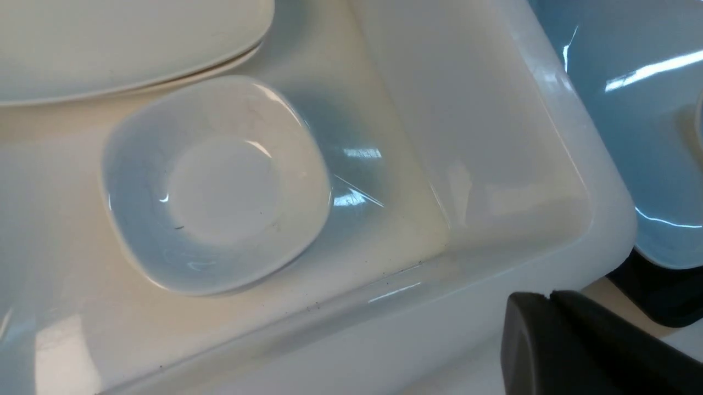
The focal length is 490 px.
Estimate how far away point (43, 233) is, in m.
0.324
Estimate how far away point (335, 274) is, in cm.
33.7
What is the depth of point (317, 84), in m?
0.367
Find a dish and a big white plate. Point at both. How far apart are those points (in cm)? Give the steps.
Dish: at (216, 180), depth ≈ 31.6 cm
Big white plate: at (86, 48), depth ≈ 34.0 cm
Offset in the image plane ≈ 13.1 cm
Depth offset = 34.0 − 31.6 = 2.4 cm
Total distance = √(offset in the image plane² + depth offset²) = √(13.1² + 2.4²) = 13.3 cm
